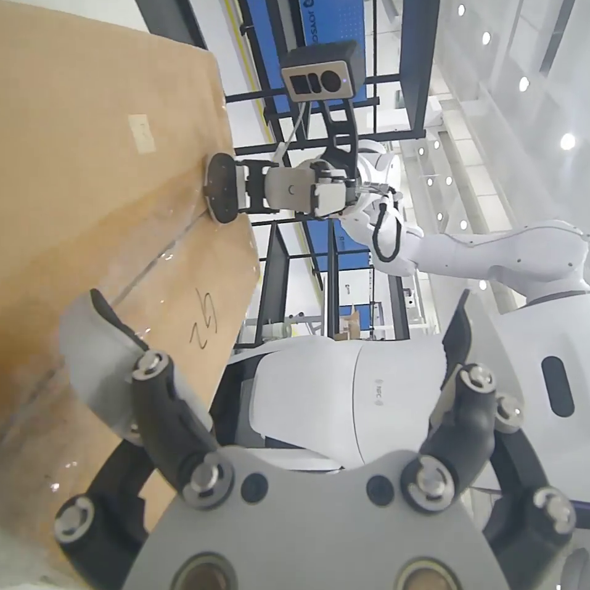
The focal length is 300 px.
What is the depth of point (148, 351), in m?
0.081
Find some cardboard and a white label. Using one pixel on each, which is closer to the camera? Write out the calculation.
Cardboard: pixel (81, 134), depth ~ 11.9 cm
White label: pixel (139, 125), depth ~ 15.5 cm
Compare the depths: 11.9 < 15.5
Closer: cardboard
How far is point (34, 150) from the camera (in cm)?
9.8
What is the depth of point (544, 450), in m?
0.316
